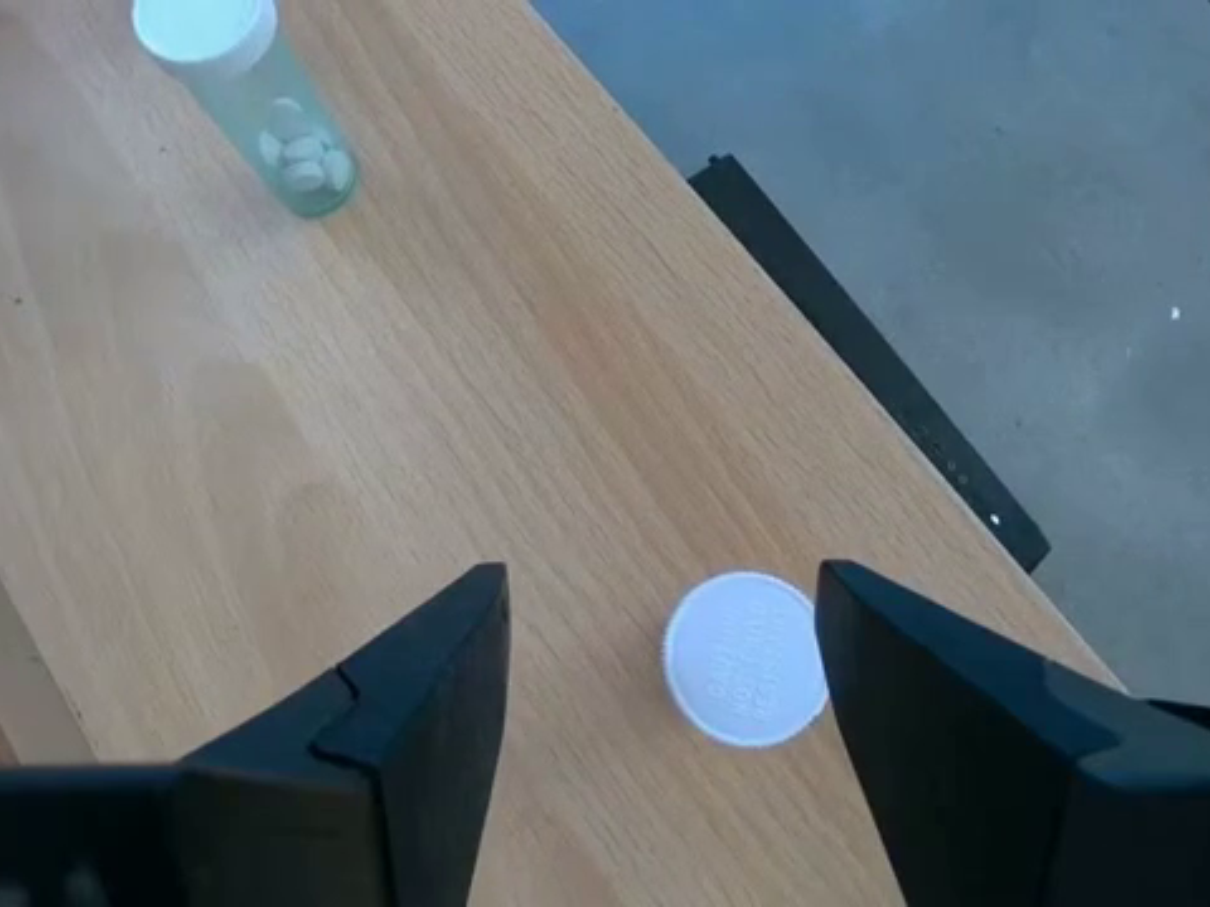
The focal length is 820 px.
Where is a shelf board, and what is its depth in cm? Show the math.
Position in the image: (281, 429)
Edges: (70, 707), (678, 178)
Apparent size = √((678 - 70)² + (707 - 178)²) = 806 px
True size ≈ 19.8 cm
Distance = focal length × true size / apparent size = 820 × 19.8 / 806 = 20.1 cm
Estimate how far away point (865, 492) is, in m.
0.193
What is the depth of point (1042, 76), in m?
1.292
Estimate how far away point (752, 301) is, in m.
0.207
